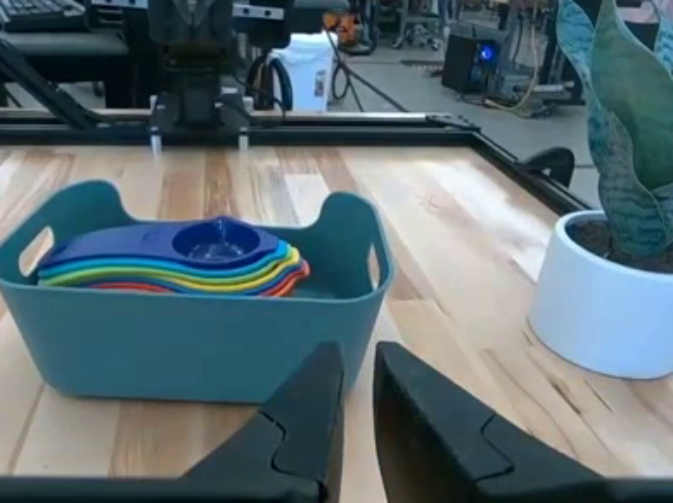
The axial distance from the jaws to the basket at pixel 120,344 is 15.3 centimeters.
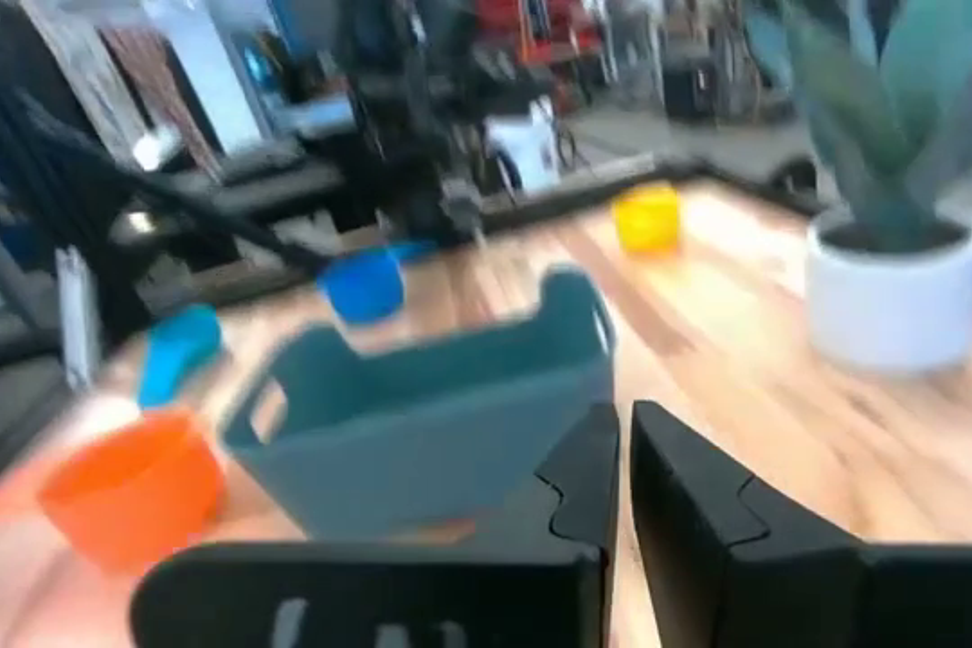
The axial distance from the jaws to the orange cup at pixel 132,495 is 16.2 centimeters.
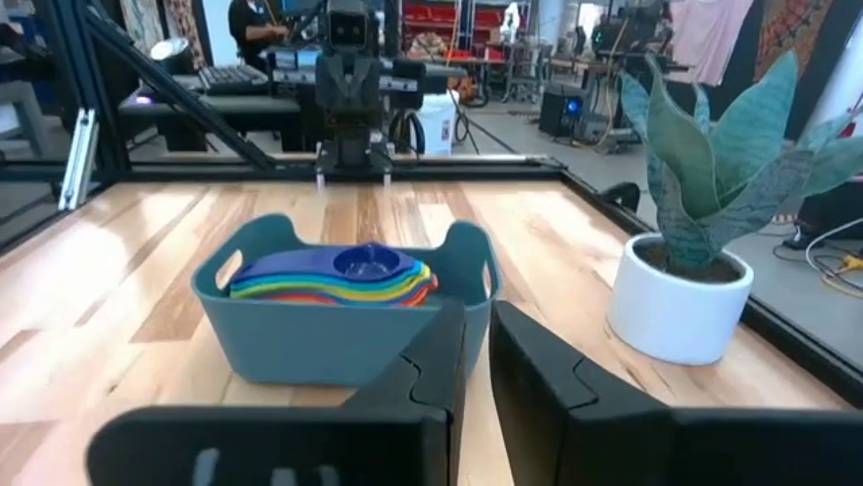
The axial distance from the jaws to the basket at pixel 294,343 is 14.8 centimeters.
